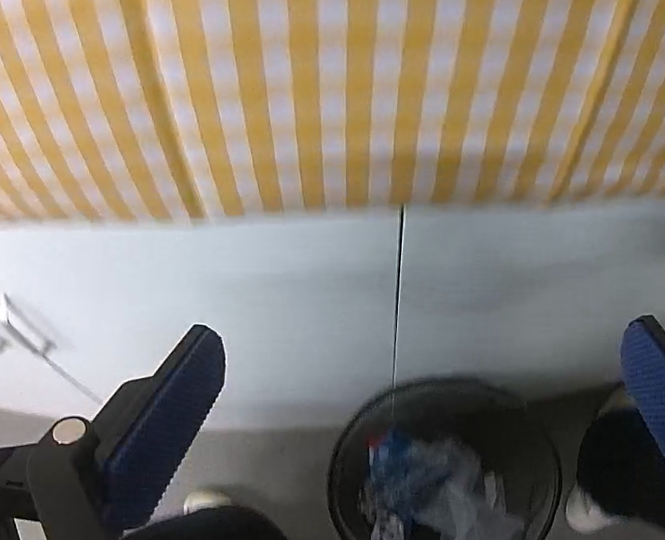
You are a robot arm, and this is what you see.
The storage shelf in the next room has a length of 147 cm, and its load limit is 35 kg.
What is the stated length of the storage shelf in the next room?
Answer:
The stated length of the storage shelf is 147 cm.
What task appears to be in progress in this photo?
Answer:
Unclear; no object is being gripped
Out of the surface at column 456, row 249 and the yellow checked cloth @ column 391, row 11, which one is the farther away?
Answer:
the surface at column 456, row 249
which is nearer, the surface at column 516, row 509 or the surface at column 198, row 21
Answer:
the surface at column 198, row 21
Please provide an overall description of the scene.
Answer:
A yellow and white checked cloth hangs across the top of the view, above pale panels divided by a thin dark vertical line. Below, a dark round bin holding crumpled blue and whitish material stands on a grey floor. Two gripper fingers with blue pads are visible at the left and right, and parts of what appear to be a person's dark-clothed legs and light footwear are near the bottom.
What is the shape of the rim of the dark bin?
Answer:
Round
depth from camera for the surface at column 578, row 226
(Unit: millimeters) A rough figure will do.
Answer:
about 322 millimeters
